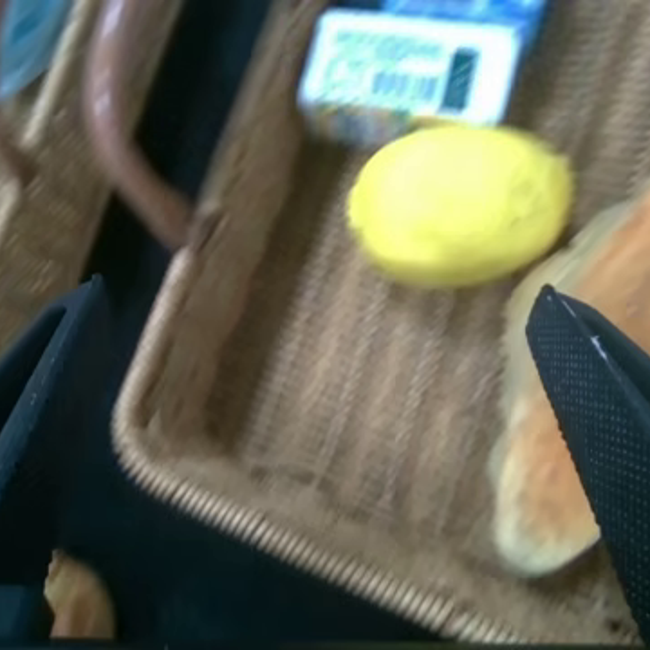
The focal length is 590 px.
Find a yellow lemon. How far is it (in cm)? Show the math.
Position in the image: (463, 190)
Edges: (349, 206), (567, 206)
Size in the image = 567 - 349 = 218 px
Actual size ~ 7.6 cm
Depth = focal length * actual size / size in the image = 590 * 7.6 / 218 = 20.6 cm
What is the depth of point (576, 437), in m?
0.107
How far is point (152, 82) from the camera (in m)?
0.307
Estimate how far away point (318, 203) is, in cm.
27.2
